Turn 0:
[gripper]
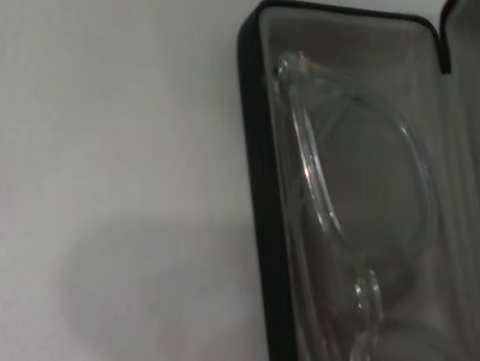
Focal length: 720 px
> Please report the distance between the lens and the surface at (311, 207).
20.3 cm
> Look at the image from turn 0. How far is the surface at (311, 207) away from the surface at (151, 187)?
4.5 cm
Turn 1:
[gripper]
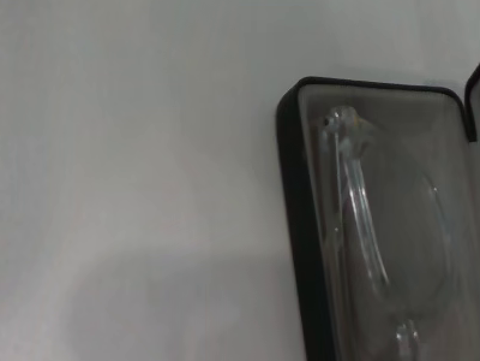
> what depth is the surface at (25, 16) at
21.1 cm
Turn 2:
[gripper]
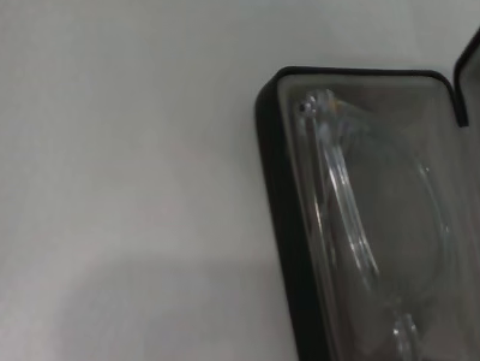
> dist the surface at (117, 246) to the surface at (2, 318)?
3.3 cm
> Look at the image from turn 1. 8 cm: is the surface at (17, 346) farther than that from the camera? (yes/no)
yes
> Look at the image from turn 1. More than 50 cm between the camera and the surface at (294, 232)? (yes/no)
no
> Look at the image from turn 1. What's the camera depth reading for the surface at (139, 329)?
19.7 cm
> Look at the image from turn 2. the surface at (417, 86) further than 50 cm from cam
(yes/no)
no
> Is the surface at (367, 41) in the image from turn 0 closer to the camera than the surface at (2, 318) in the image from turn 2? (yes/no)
no
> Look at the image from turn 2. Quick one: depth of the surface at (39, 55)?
19.8 cm
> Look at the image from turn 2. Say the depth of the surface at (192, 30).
21.9 cm
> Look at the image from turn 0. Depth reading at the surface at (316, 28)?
21.8 cm
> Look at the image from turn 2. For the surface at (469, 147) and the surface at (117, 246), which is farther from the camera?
the surface at (469, 147)
